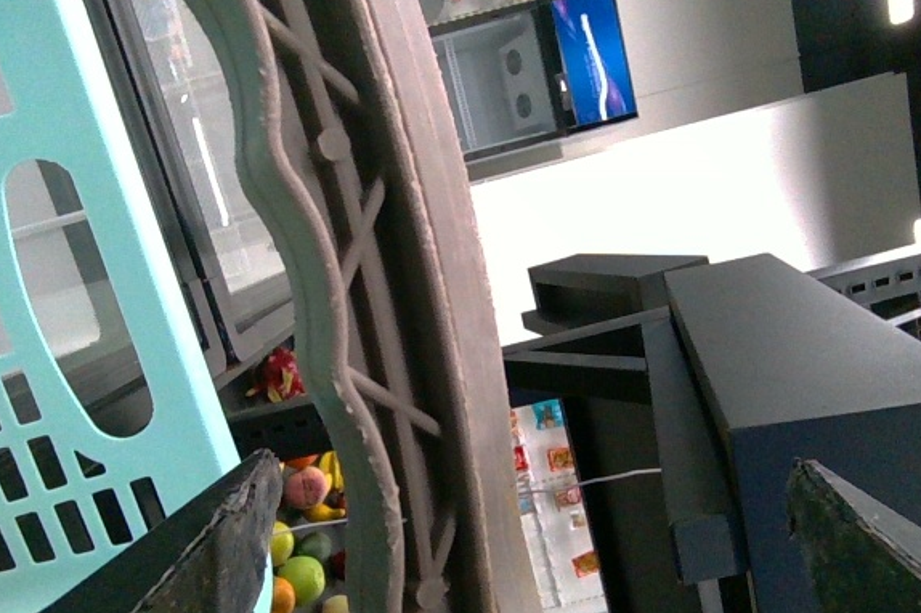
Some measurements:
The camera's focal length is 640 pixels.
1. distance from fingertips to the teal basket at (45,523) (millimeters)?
242
